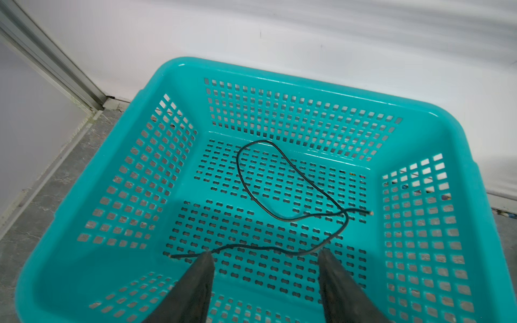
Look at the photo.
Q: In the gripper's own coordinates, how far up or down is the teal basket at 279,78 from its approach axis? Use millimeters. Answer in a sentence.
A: The up/down offset of the teal basket at 279,78 from the tool axis, in the gripper's frame, is 71 millimeters up.
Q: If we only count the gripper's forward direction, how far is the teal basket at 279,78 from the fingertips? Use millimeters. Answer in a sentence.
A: Moving straight along its axis, the tool tip reaches the level of the teal basket at 279,78 after 172 millimeters.
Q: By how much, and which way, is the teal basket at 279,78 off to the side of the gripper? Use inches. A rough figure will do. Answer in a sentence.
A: The horizontal offset in the image from the tool tip to the teal basket at 279,78 is 1 inch right.
